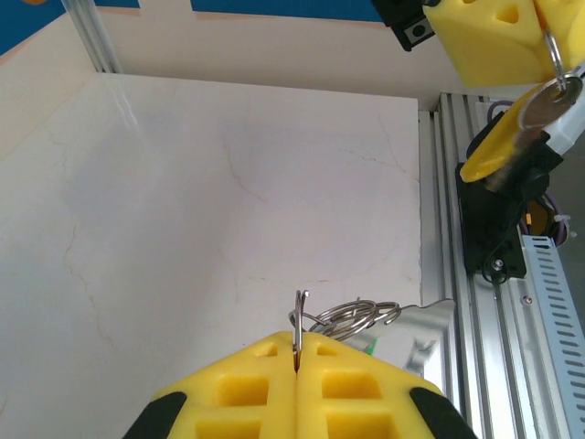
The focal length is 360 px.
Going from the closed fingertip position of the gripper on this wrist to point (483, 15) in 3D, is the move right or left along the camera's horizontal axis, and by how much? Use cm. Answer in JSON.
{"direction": "right", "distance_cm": 5.2}

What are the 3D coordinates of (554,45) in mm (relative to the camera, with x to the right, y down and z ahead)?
(66, -44, 90)

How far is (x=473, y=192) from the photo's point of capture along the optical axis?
0.48m

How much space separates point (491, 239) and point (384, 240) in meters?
0.14

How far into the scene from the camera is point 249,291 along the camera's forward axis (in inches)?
17.46

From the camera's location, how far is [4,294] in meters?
0.45

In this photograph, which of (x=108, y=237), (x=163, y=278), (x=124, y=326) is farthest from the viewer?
(x=108, y=237)

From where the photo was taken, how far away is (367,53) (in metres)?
0.68

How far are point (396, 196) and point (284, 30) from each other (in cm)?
39.4

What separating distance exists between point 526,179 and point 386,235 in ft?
0.57

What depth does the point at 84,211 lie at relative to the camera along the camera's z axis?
536 mm

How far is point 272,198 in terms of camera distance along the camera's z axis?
54.0 centimetres

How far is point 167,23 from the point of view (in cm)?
72.1

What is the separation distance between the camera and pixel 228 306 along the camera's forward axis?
0.43 m

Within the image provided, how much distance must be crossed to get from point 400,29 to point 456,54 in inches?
2.97

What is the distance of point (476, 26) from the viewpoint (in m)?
0.10

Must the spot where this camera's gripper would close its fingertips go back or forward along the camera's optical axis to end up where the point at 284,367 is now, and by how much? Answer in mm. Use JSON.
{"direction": "back", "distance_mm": 21}

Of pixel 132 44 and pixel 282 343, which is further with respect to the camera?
pixel 132 44

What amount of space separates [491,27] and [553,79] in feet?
0.07

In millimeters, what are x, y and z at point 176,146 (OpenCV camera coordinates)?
(-203, -126, 627)

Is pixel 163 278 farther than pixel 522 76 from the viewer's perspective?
Yes

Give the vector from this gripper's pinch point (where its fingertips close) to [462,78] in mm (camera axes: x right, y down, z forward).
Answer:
(54, -81, 24)

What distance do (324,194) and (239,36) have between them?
0.39m

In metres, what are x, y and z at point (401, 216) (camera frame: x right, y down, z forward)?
(0.154, -0.004, 0.511)

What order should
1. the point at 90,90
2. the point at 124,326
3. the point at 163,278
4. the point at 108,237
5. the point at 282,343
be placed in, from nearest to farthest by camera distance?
the point at 282,343 < the point at 124,326 < the point at 163,278 < the point at 108,237 < the point at 90,90

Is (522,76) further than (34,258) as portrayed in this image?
No

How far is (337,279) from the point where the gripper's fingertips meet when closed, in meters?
0.36
